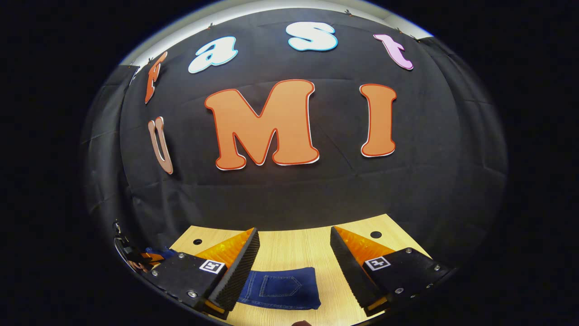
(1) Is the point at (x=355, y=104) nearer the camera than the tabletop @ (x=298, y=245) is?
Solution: yes
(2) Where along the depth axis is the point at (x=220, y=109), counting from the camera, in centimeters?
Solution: 40.5 centimeters
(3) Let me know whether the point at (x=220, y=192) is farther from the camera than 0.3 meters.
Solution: yes
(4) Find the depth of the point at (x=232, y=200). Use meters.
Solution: 0.548 meters
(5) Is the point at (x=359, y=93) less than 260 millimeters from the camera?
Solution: no
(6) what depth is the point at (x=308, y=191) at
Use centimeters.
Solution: 53.0 centimeters
